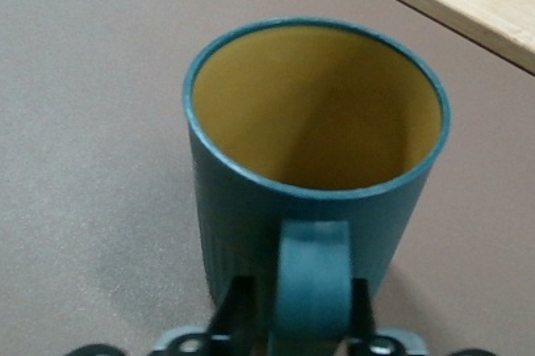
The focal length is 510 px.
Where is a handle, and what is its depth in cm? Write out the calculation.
Position in the image: (310, 323)
Edges: (275, 309), (348, 317)
Span in the image = sqrt((348 - 275)^2 + (317 - 309)^2) = 73 px
Physical span ≈ 1.8 cm
Depth = focal length * physical span / span in the image = 510 * 1.8 / 73 = 12.6 cm
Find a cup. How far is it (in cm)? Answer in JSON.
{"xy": [320, 120], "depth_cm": 21.8}
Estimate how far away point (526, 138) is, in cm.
30.3
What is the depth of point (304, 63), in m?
0.199
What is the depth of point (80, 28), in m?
0.323
